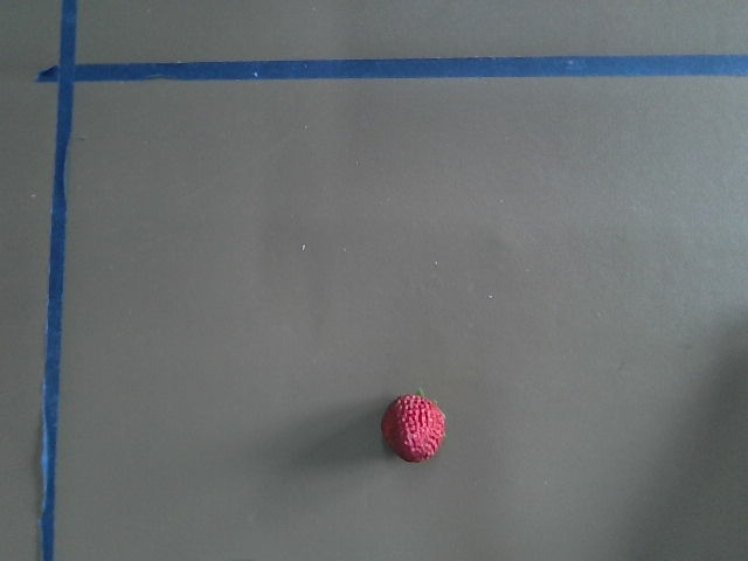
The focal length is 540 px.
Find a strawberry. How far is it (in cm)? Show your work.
Pixel: (414, 423)
Edge pixels: (390, 403), (438, 450)
Size in the image = √((438 - 390)² + (450 - 403)²) = 67 px
Actual size ≈ 3.2 cm
Depth = focal length × actual size / size in the image = 540 × 3.2 / 67 = 25.8 cm
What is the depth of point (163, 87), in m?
0.299
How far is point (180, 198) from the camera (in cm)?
29.8
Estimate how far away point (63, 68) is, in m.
0.307
